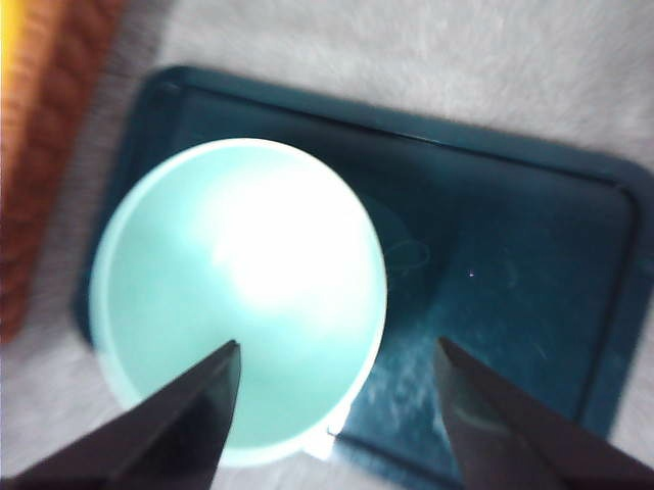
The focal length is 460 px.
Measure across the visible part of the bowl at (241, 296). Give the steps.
Actual size ≈ 12.1 cm
Edges: (106, 229), (372, 365)
Apparent size = √((372 - 106)² + (365 - 229)²) = 299 px
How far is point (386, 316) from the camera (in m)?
0.215
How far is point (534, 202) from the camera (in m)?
0.201
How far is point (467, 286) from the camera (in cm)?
20.6
